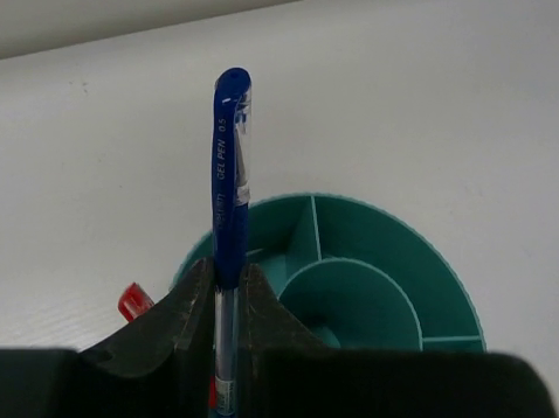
Find the distance between the point at column 503, row 165 and the camera. 38.9 centimeters
Distance from camera to the point at column 460, row 71 minus distance to the point at column 181, row 95: what is it? 6.9 centimeters
For the log: distance between the point at column 249, row 63 and the point at column 503, row 165? 22.6 centimeters
For this image, determine the depth of the point at column 426, row 324. 24.1 centimeters
Say the depth of the point at column 430, row 150. 38.2 centimeters
